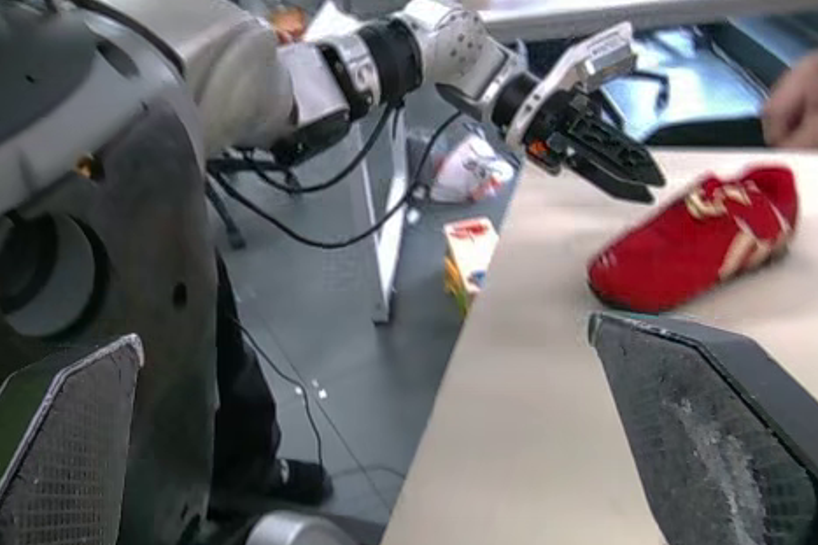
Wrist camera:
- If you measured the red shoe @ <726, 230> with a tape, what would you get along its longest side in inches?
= 6
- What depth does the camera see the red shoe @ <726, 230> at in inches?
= 18
